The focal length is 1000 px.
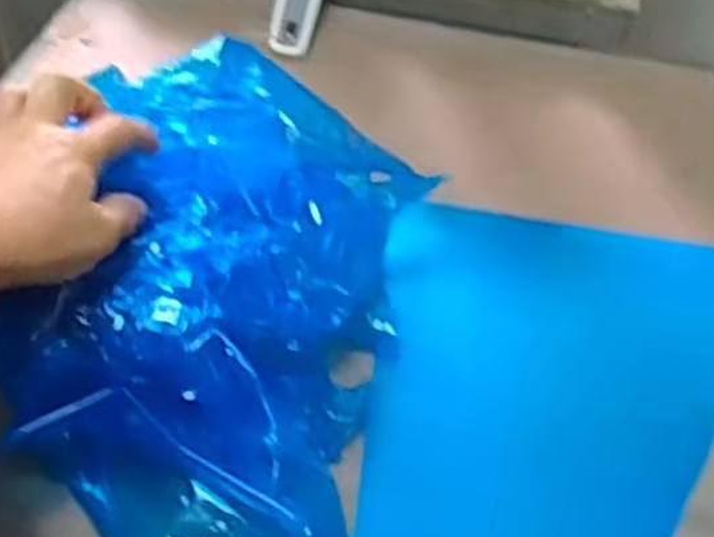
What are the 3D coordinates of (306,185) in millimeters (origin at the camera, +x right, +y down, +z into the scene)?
(-29, -46, 565)

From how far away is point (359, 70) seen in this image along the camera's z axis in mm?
822

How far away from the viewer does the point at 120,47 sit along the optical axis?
826 millimetres

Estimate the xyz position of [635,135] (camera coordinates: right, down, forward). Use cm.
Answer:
(20.7, -9.7, 78.1)

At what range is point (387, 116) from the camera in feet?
2.51

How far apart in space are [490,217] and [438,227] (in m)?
0.05

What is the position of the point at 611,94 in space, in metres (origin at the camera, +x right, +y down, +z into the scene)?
(0.197, -0.133, 0.817)

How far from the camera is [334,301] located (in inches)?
21.48

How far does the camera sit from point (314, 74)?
2.631 feet

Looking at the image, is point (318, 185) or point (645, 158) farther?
point (645, 158)

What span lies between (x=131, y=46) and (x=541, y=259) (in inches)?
15.04

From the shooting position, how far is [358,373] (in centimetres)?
56.4

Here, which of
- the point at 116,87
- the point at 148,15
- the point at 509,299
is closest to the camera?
the point at 116,87

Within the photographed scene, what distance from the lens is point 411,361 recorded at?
1.925ft

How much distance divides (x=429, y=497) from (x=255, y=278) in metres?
0.15

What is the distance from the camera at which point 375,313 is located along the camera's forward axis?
0.58m

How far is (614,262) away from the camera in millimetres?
704

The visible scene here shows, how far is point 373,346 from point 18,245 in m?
0.23

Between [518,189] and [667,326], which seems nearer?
[667,326]

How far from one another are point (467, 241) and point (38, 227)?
0.35m

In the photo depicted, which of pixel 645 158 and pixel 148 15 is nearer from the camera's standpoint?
pixel 645 158

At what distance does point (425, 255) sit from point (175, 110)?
19.8 cm

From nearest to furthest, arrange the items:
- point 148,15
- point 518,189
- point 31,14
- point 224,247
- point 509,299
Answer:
1. point 224,247
2. point 509,299
3. point 518,189
4. point 148,15
5. point 31,14
